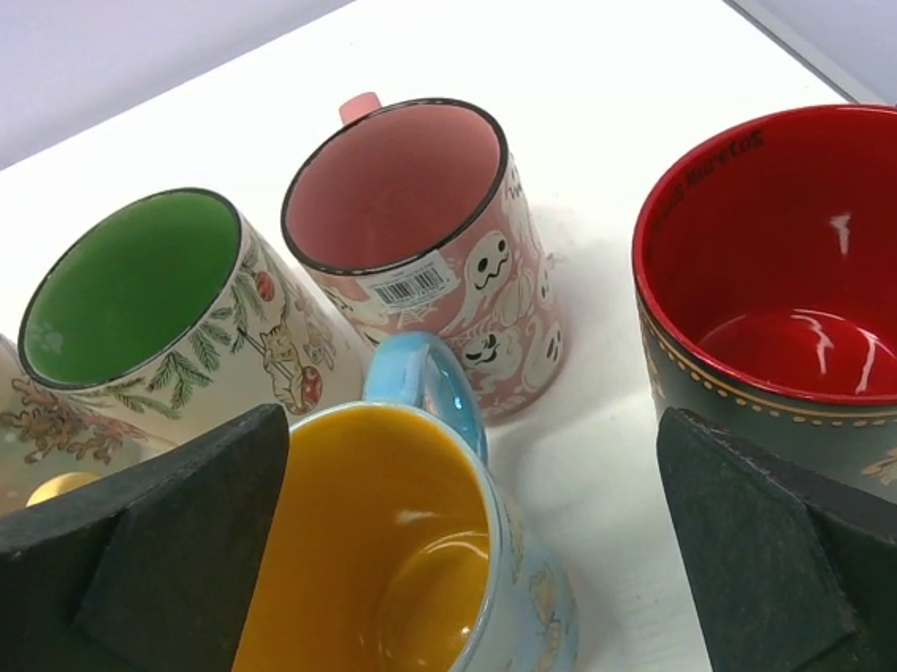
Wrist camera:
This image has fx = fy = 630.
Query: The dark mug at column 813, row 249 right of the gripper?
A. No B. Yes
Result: B.
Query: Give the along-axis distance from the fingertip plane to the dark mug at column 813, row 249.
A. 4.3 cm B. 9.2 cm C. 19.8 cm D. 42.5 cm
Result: B.
